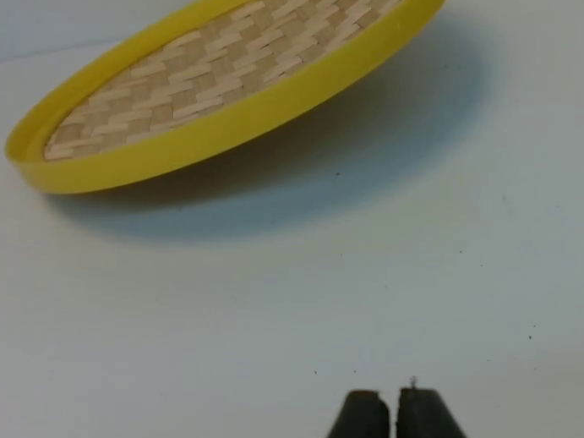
From where this photo was taken, how far away is point column 496, row 261?
32.7 centimetres
Camera-to-point column 558, row 347 range?
28.3 centimetres
Tell me if point column 141, row 97 is farther away than point column 410, row 276. True or false?
true
camera to point column 280, row 92 distance pls
31.7 centimetres
Compute the depth of point column 111, row 299 in camera coordinates.
35.8 centimetres
